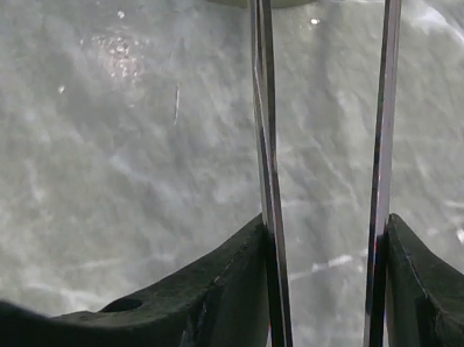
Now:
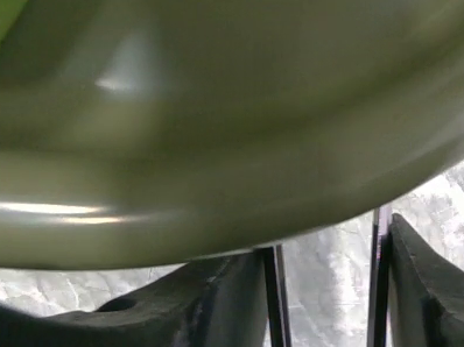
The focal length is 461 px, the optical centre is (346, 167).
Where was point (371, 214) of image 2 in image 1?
[375, 53]
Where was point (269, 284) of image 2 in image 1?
on the gripper
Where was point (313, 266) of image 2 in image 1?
[324, 105]
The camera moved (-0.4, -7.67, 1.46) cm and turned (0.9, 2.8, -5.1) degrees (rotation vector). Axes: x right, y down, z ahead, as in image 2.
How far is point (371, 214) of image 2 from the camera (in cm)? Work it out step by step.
Same point in image 1: (375, 53)
Lens distortion: small
Corrected for the turn = (375, 53) rotated by (-0.9, -2.8, 5.1) degrees = (362, 63)
Parallax in y = 63 − 214 = -151 px
Pixels from centre = 63 − 167 = -104 px
Depth = (focal length × move down − pixels from centre × move ahead) ÷ parallax = (461 × (-7.67) − (-104) × 1.46) ÷ (-151) = (-3535.87 − (-151.84)) ÷ (-151) = -3384.03 ÷ (-151) = 22.4 cm
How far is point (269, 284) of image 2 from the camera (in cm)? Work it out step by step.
Same point in image 1: it moves with the camera, so can't triangulate
Estimated depth ≈ 13.5 cm
